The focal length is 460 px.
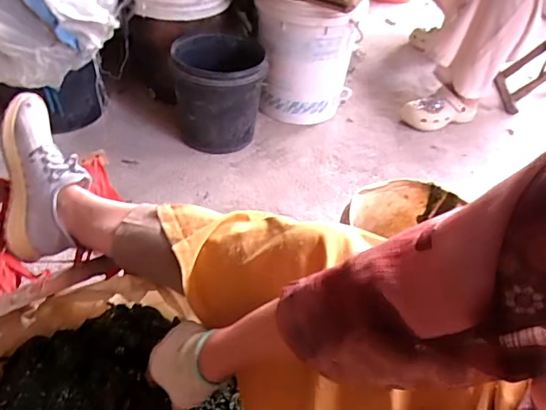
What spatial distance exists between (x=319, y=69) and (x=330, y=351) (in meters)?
1.132

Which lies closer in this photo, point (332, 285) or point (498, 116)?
point (332, 285)

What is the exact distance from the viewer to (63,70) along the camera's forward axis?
1147mm

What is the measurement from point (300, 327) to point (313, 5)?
108.2cm

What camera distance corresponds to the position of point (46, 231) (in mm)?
657

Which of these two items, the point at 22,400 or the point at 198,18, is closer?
the point at 22,400

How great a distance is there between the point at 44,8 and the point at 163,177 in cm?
47.1

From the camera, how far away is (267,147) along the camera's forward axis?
51.75 inches

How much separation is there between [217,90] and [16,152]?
56.8cm

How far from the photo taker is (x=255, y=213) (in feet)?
1.912

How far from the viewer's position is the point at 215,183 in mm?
1166

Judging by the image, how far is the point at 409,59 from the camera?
6.247ft

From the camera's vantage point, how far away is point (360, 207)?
2.863 ft

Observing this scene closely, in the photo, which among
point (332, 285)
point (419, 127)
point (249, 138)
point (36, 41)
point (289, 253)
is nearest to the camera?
point (332, 285)

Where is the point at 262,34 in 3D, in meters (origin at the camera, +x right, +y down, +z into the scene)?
(-0.031, -0.490, 1.345)

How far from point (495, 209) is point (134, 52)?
4.608ft

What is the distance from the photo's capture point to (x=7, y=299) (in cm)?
56.1

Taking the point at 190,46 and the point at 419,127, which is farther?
the point at 419,127

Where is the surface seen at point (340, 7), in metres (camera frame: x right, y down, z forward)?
(0.181, -0.529, 1.267)

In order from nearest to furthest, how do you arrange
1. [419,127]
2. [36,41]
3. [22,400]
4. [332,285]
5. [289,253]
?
[332,285] < [289,253] < [22,400] < [36,41] < [419,127]

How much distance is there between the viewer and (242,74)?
1.136 meters

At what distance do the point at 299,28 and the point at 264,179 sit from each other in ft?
1.446

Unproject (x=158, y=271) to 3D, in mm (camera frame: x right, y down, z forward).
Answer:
(-150, 87, 586)
